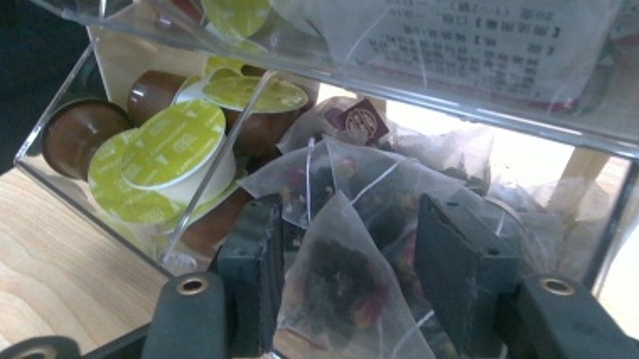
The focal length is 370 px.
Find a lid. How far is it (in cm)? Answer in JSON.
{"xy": [177, 140], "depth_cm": 16.5}
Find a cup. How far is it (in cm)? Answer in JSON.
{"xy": [88, 122], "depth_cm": 20.5}
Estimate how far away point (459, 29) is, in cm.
7.6
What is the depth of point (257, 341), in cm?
7.3
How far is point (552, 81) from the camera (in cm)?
7.7
